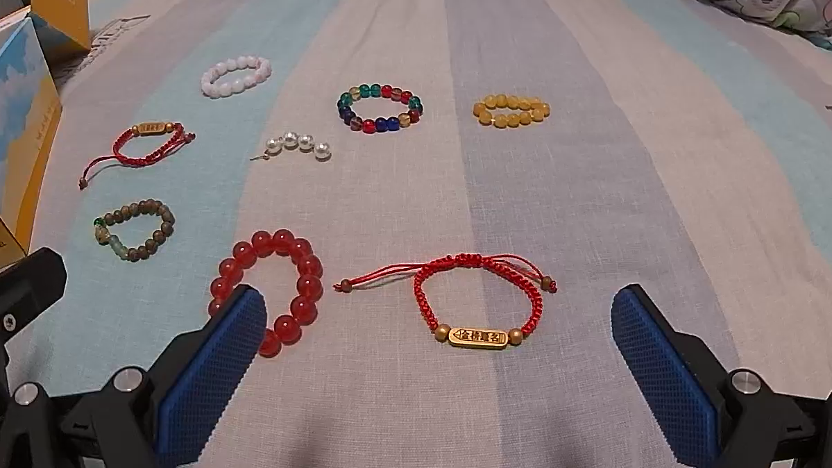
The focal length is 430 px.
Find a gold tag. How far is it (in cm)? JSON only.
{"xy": [480, 338], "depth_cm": 20.0}
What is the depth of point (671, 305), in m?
0.217
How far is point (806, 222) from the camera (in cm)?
25.9
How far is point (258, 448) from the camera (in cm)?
15.4
